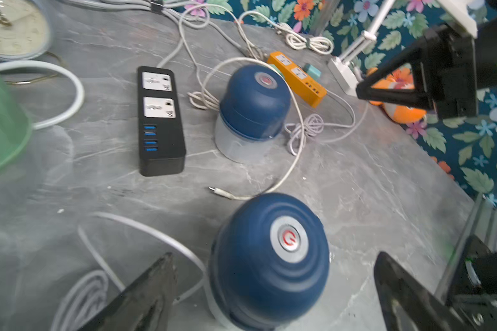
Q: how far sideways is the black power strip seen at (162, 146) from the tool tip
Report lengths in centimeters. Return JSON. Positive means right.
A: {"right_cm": -13.5}
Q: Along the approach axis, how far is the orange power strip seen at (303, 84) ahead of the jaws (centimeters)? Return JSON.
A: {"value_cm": 43.1}
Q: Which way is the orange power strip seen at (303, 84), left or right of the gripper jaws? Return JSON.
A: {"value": "right"}
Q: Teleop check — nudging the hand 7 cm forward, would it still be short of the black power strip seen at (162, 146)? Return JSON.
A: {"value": true}
